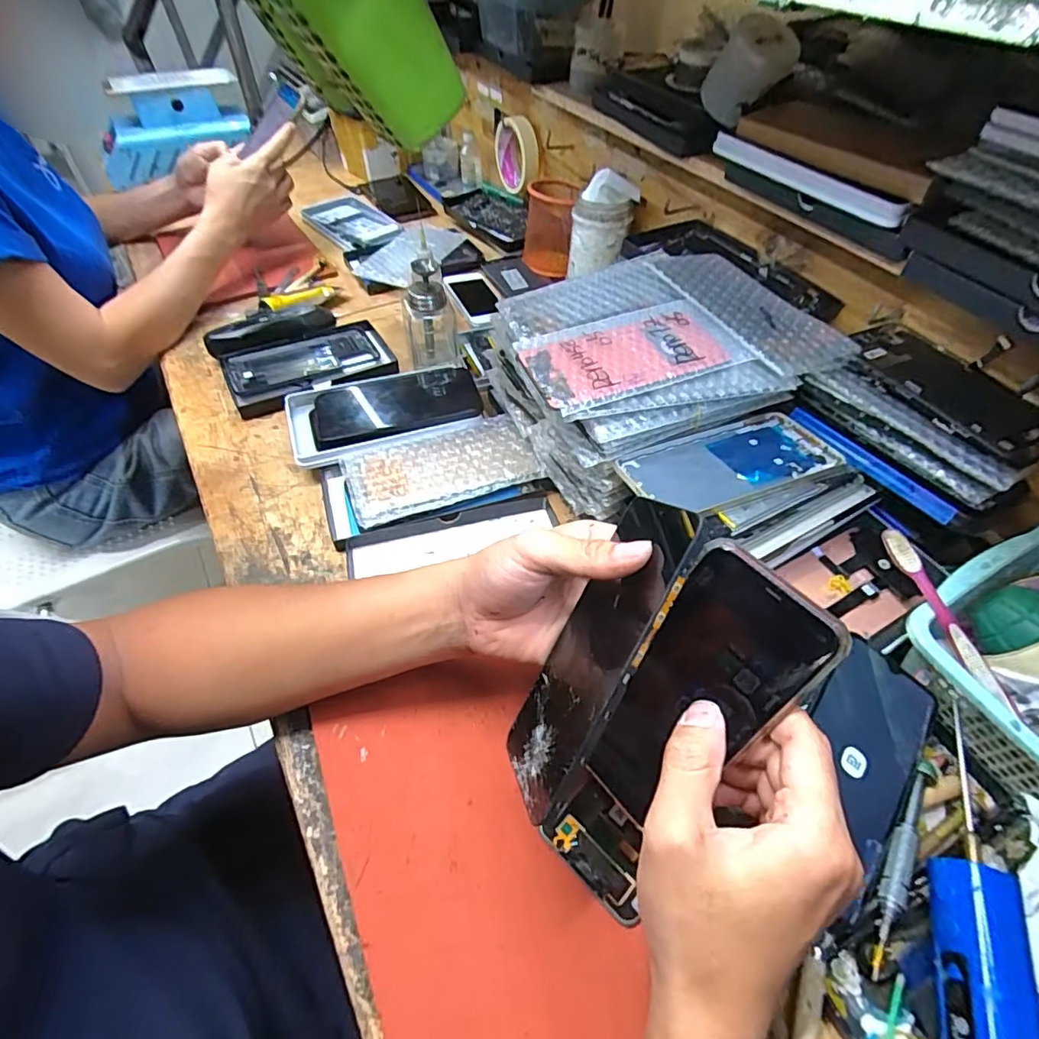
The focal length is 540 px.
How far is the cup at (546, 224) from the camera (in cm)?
77.9
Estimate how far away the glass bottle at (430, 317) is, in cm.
59.0
